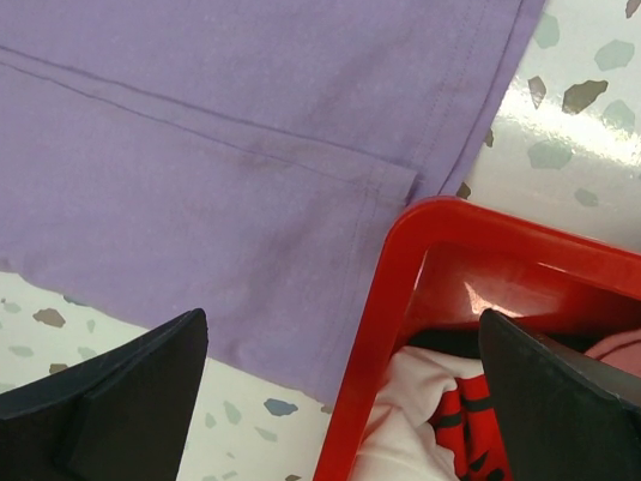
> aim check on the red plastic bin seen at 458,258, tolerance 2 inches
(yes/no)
no
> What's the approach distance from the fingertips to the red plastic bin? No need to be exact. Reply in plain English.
The fingertips would draw even with the red plastic bin after a forward move of 3 inches.
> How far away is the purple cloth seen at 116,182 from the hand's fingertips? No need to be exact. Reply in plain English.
Distance from the fingertips to the purple cloth seen at 116,182: 7 inches.
